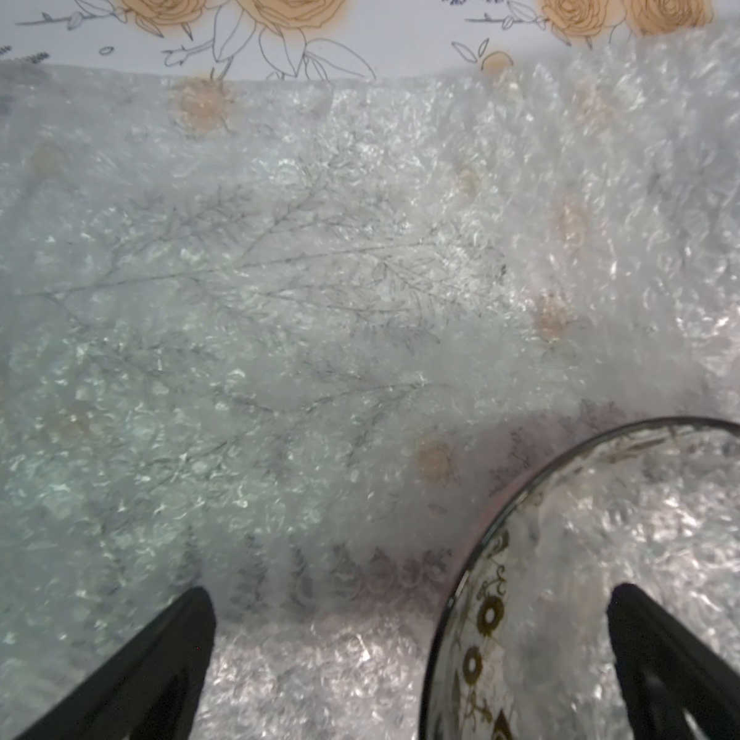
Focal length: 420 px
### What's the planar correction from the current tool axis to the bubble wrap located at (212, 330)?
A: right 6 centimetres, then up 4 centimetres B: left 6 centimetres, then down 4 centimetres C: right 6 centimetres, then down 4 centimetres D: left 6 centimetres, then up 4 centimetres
D

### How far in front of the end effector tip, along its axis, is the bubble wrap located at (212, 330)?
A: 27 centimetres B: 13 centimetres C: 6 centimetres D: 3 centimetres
C

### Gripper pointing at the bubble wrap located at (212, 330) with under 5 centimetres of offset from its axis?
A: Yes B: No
B

